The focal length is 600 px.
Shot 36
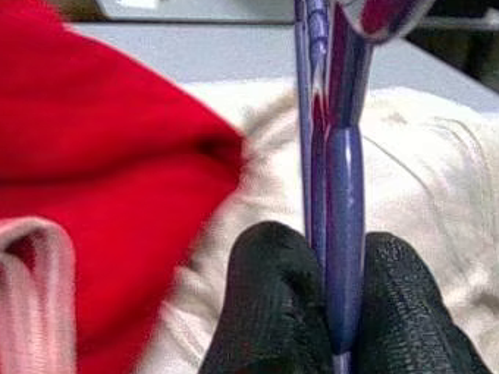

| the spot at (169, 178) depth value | 25.2 cm |
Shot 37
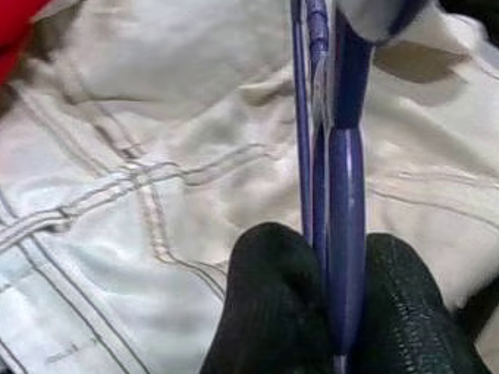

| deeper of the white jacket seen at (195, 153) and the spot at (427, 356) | the white jacket seen at (195, 153) |
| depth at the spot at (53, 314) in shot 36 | 19.3 cm |
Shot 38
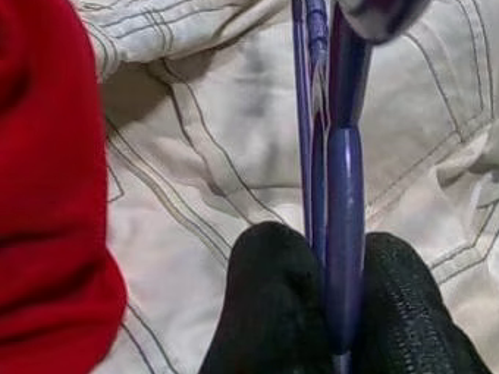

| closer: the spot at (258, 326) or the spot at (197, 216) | the spot at (258, 326) |
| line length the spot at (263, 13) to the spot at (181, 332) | 19.8 cm |
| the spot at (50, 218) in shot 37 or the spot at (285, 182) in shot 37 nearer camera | the spot at (50, 218) in shot 37 |
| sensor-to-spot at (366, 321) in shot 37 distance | 7.2 cm |
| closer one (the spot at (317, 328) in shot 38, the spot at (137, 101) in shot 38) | the spot at (317, 328) in shot 38 |
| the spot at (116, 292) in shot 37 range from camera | 22.6 cm |
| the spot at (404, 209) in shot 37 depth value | 30.8 cm |
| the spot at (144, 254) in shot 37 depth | 24.4 cm |
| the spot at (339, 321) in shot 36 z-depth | 7.3 cm |
